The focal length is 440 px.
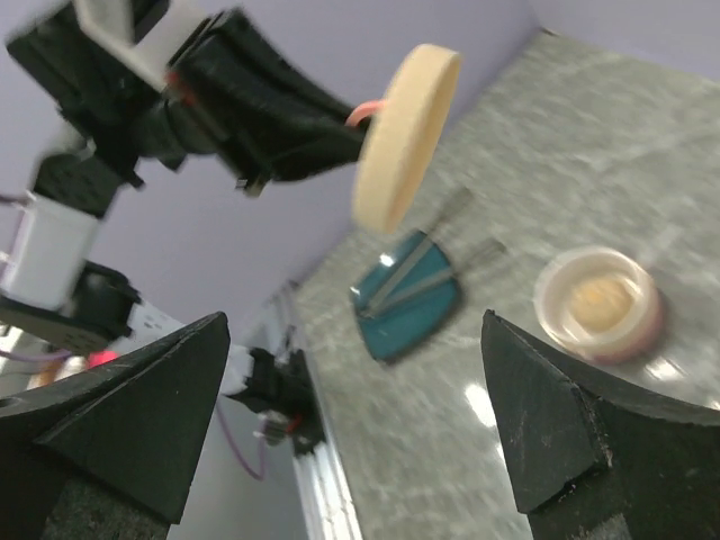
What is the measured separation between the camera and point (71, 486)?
7.2 centimetres

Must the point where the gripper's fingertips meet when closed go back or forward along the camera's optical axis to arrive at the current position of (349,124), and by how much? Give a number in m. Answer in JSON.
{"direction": "forward", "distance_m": 0.127}

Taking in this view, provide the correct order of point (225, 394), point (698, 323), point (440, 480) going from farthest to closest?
point (225, 394) → point (440, 480) → point (698, 323)

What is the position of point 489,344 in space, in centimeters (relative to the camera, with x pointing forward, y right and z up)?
(13.8, 3.8, -2.4)

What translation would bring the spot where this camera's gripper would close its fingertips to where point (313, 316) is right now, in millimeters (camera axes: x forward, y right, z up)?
(731, -104, -79)

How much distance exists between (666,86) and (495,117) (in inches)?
10.38

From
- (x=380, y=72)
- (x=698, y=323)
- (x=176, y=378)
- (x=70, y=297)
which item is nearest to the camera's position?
(x=176, y=378)

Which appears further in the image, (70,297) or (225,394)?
(225,394)

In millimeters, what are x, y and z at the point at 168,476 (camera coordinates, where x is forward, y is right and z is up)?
(105, -48, -50)

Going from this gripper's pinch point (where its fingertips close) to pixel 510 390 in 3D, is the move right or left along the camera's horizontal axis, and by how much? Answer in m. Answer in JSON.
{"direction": "right", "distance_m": 0.043}

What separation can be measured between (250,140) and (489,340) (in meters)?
0.21

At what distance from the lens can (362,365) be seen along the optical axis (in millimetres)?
724

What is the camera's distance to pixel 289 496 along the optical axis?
0.70m

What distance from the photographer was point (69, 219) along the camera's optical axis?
1.202ft

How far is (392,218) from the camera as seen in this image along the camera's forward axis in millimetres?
262

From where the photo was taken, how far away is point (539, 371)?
9.7 centimetres

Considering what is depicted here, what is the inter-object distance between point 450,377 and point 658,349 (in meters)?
0.25

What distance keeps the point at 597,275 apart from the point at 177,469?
0.49 meters

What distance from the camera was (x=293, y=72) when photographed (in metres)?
0.28

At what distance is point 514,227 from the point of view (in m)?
0.64

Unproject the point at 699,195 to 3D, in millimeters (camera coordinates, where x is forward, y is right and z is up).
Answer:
(485, 367, 80)

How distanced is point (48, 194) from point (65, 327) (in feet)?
0.61

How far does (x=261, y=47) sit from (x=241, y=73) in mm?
24

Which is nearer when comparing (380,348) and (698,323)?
(698,323)

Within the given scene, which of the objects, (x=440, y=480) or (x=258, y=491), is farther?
(x=258, y=491)

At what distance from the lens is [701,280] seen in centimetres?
44.8

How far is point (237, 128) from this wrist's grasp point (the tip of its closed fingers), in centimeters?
17.9
